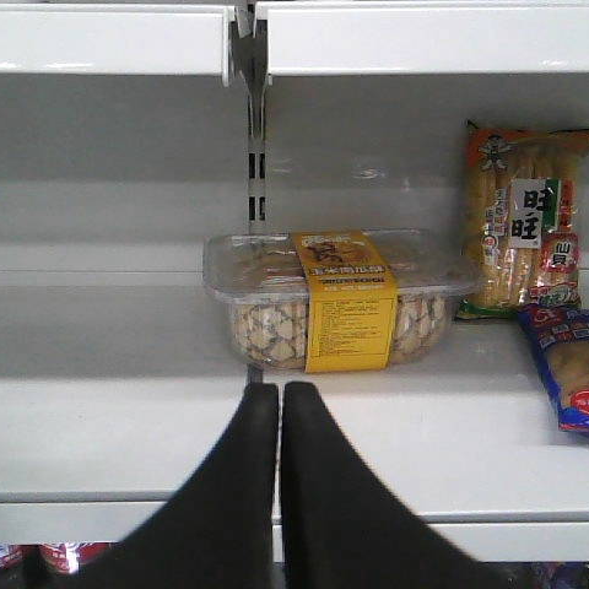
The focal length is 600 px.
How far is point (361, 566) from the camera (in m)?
0.061
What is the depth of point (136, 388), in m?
0.521
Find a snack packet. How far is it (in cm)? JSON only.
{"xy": [523, 172], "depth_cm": 61.5}
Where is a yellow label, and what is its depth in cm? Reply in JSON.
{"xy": [351, 282], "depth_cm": 49.9}
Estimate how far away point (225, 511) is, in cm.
7.3
